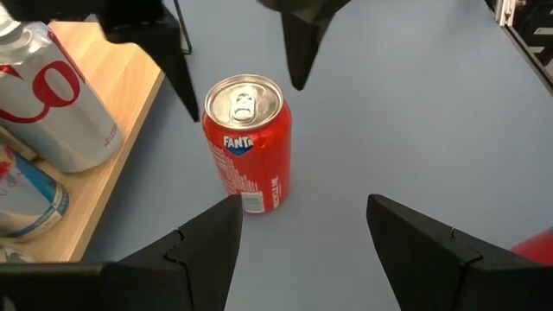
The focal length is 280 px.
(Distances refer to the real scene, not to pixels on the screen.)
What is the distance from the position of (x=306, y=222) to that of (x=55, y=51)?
0.772ft

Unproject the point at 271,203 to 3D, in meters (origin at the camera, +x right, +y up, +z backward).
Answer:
(-0.007, -0.041, -0.251)

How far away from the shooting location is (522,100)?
1.164ft

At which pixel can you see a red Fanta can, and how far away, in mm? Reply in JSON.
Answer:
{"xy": [246, 142], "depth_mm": 175}

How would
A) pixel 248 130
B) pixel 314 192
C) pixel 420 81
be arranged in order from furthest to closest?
pixel 420 81 > pixel 314 192 > pixel 248 130

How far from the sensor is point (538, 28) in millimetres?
523

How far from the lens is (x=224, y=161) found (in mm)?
193

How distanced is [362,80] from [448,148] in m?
0.14

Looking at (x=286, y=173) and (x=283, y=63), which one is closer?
(x=286, y=173)

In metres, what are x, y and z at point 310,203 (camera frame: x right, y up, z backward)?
(0.031, -0.045, -0.277)

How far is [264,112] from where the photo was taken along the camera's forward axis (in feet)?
0.59

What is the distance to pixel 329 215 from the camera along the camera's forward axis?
26.9 centimetres

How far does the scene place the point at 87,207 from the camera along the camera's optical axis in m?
0.23

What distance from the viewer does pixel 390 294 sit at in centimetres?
22.9

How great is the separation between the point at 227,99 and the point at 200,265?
0.14 m

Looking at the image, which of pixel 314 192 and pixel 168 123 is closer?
pixel 314 192

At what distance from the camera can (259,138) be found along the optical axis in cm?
17.6

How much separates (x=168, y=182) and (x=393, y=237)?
0.26 m
